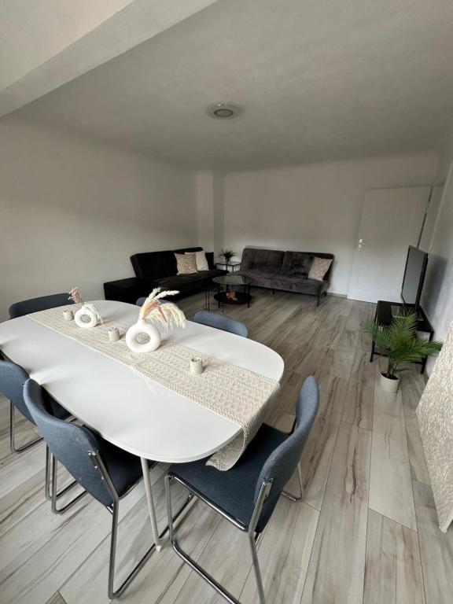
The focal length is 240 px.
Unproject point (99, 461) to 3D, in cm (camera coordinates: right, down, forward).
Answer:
(-41, 51, 79)

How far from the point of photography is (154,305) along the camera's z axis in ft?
4.36

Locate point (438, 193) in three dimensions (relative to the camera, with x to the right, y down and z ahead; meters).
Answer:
(3.11, -1.59, 3.58)

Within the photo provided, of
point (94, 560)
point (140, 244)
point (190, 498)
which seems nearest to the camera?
point (94, 560)

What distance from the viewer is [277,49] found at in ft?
5.28

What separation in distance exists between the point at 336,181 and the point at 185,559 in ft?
17.3

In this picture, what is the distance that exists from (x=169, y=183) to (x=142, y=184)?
0.67 m

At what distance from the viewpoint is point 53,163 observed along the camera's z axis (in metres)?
3.05

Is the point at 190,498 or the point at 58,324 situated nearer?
the point at 190,498

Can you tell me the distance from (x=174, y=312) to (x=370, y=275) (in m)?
4.35

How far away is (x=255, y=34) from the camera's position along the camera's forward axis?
4.88ft

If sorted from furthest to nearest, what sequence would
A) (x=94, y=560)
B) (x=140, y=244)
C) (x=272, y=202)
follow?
(x=272, y=202) → (x=140, y=244) → (x=94, y=560)

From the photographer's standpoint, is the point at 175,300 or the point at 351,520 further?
the point at 175,300

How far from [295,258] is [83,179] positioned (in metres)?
3.70

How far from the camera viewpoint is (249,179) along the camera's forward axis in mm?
5348

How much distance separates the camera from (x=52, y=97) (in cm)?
223

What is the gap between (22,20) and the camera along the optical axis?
51.4 inches

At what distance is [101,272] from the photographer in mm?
3754

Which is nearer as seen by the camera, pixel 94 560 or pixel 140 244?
pixel 94 560

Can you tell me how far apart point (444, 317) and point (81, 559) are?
294 centimetres

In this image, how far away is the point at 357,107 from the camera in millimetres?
2354

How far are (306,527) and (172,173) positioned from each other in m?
5.25

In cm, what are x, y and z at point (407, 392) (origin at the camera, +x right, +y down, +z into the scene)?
(158, 79, 213)
